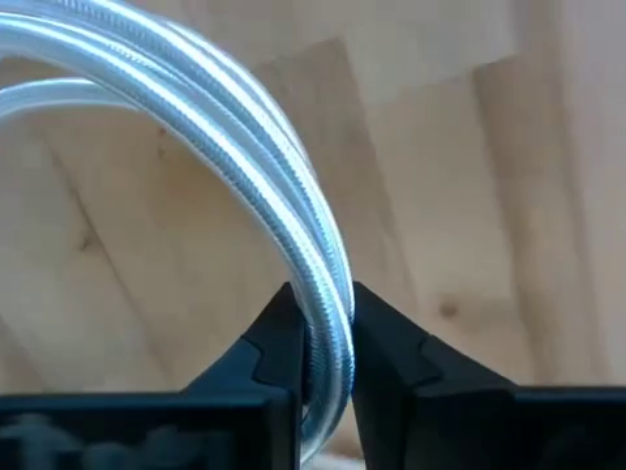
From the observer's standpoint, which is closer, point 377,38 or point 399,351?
point 399,351

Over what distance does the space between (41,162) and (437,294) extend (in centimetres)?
13.1

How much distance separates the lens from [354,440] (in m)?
0.16

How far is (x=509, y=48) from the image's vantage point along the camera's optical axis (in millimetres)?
117

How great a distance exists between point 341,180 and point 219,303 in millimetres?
57

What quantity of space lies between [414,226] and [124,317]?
101mm

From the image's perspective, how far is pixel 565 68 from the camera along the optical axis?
0.12 meters

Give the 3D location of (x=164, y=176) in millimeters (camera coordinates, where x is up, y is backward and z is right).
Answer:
(17, -125, -44)

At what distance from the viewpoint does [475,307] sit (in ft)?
0.48

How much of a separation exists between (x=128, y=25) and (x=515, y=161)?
10.9 centimetres

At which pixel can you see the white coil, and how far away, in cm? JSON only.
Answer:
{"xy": [318, 280], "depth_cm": 8.0}

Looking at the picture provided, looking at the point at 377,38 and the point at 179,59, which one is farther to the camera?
the point at 377,38

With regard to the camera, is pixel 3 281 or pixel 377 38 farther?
pixel 3 281

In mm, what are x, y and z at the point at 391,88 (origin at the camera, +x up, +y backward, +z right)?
(41, -119, 22)

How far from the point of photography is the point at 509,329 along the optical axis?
15.1 cm

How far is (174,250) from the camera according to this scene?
13.3cm

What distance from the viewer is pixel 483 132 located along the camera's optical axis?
0.409 ft

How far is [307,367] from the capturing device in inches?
3.37
